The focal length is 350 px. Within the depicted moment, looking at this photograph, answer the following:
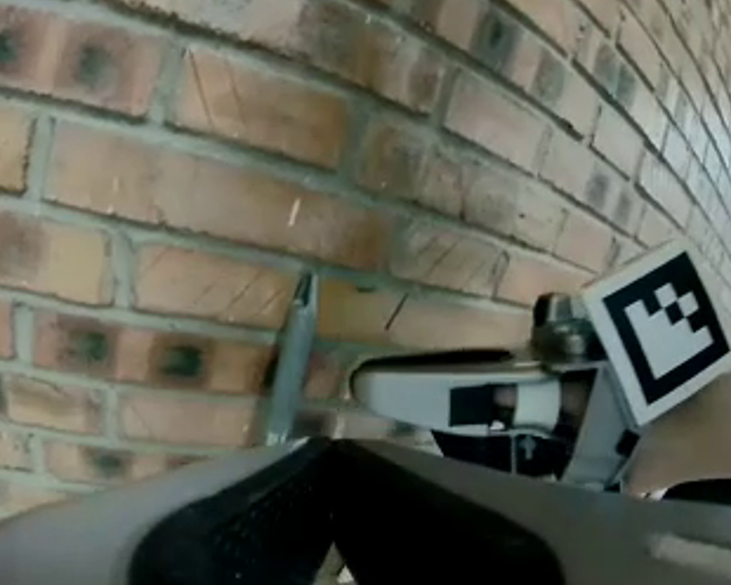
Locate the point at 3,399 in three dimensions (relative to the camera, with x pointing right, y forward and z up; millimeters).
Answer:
(-263, 183, -86)

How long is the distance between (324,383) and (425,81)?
24.7cm

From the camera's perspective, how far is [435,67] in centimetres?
22.8

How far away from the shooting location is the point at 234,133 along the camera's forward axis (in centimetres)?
19.2

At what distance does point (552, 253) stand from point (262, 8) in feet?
1.12

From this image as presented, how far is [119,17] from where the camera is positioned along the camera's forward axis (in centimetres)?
13.8

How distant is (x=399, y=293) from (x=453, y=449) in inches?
4.92

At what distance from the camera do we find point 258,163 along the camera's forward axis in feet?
0.67

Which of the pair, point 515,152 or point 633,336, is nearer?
point 633,336

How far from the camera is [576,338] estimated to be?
16.3cm

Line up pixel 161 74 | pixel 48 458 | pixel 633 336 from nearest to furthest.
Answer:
pixel 633 336
pixel 161 74
pixel 48 458

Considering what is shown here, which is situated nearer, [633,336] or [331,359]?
[633,336]

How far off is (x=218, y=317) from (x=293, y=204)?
0.09m

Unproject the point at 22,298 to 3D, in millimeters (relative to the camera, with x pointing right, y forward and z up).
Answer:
(-218, 169, -7)

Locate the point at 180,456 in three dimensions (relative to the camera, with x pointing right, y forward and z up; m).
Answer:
(-0.152, 0.264, -0.141)

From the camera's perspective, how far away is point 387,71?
0.22 meters

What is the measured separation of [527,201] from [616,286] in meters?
0.20

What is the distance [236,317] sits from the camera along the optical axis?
0.24 m

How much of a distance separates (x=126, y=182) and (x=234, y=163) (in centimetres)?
6.7

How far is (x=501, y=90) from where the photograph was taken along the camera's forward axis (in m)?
0.26

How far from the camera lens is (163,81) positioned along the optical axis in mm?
163

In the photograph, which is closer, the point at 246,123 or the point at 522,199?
the point at 246,123

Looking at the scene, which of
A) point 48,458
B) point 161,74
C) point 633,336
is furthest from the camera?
point 48,458
